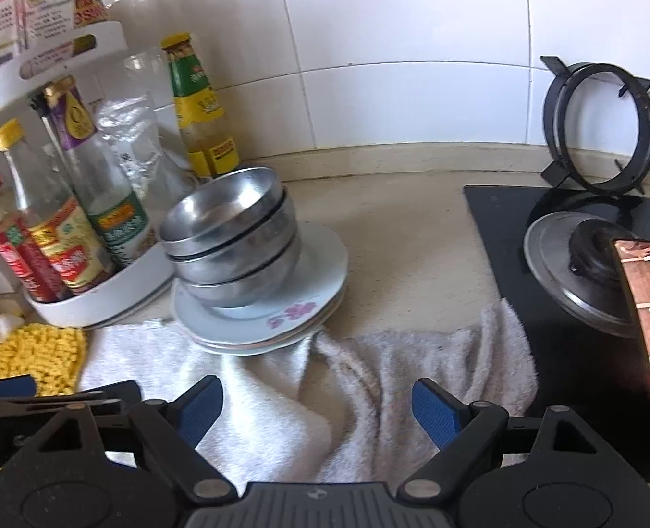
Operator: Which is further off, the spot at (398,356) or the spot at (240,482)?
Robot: spot at (398,356)
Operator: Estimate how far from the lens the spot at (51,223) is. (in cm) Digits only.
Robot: 28.3
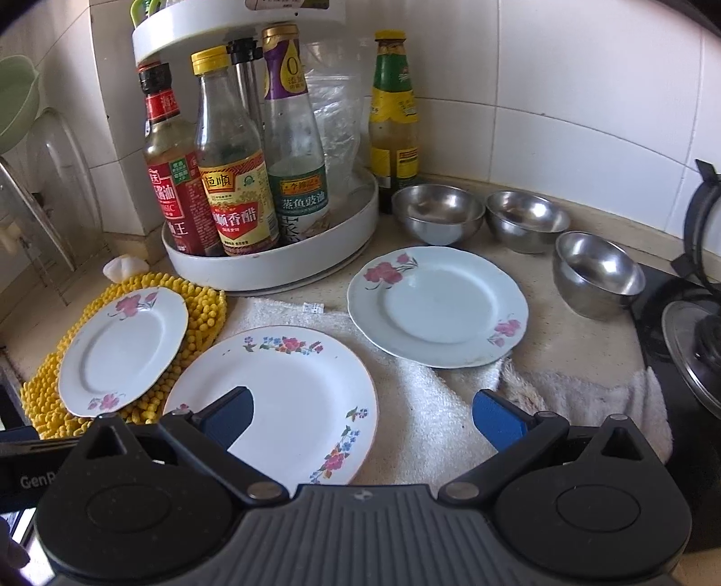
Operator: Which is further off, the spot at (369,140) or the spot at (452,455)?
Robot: spot at (369,140)
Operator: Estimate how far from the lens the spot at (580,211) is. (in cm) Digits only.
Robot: 42.4
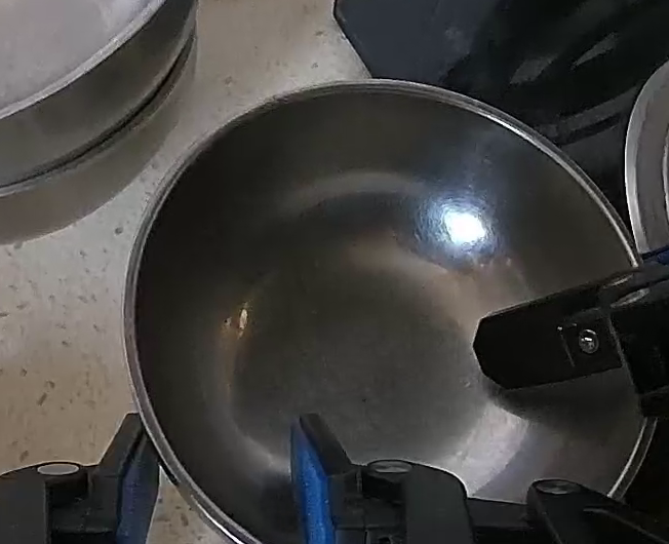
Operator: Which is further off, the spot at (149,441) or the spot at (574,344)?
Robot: spot at (574,344)
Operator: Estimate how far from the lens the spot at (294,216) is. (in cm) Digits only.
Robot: 16.7
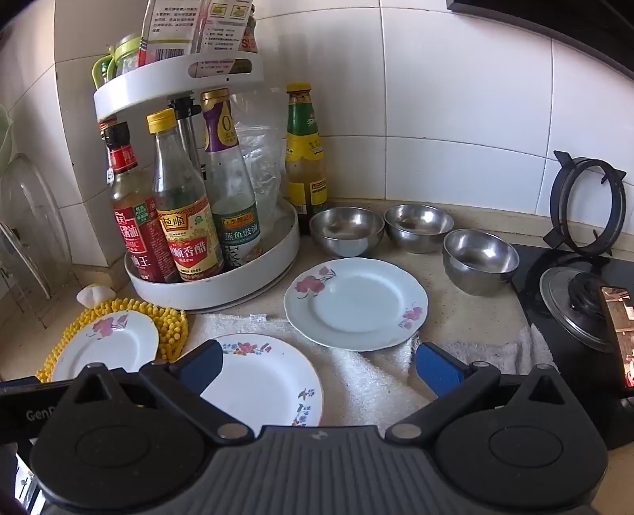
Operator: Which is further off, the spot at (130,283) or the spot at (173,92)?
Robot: spot at (130,283)
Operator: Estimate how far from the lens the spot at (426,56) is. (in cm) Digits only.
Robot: 38.1
